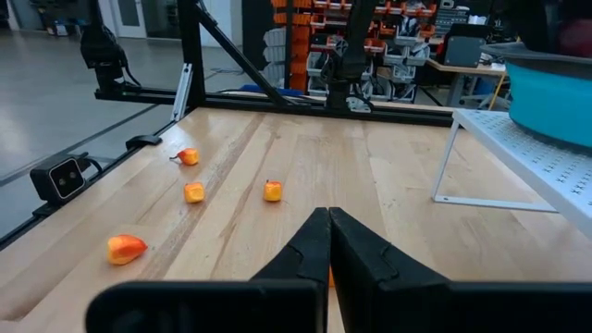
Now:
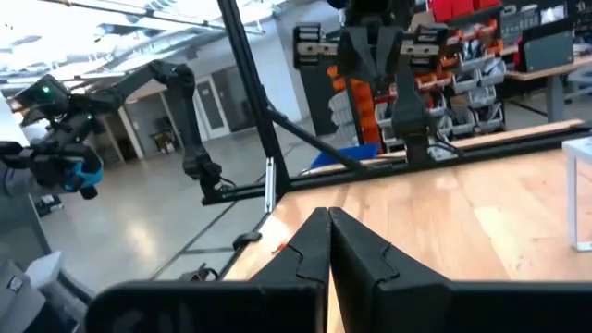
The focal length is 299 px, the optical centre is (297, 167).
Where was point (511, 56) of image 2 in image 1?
[436, 47]
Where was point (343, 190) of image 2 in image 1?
[259, 117]
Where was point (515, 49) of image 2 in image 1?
[441, 41]
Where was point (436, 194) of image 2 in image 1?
[342, 139]
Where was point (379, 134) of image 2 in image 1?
[306, 82]
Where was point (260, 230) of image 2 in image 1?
[161, 136]
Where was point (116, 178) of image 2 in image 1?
out of view
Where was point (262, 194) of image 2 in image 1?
[170, 101]
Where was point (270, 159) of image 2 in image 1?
[188, 65]
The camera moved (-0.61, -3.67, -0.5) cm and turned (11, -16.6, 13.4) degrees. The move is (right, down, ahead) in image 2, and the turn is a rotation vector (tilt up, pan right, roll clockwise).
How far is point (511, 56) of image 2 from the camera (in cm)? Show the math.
In image 1: (436, 47)
Lens distortion: small
With the camera's turn undone = (436, 47) rotated by (-11, 16.6, -13.4) degrees = (513, 52)
Parallax in y = 52 − 56 = -4 px, too small to triangulate
Estimated depth ≈ 202.5 cm
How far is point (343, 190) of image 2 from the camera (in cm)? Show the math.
In image 1: (259, 117)
Lens distortion: small
With the camera's turn undone = (259, 117) rotated by (-11, 16.6, -13.4) degrees = (342, 175)
Parallax in y = 175 − 190 = -15 px
Pixels from centre = 175 − 167 = 8 px
Depth = (focal length × move down − pixels from centre × move ahead) / parallax = (299 × (-3.67) − 8 × (-0.5)) / (-15) = (-1097.33 − (-4)) / (-15) = -1093.33 / (-15) = 72.9 cm
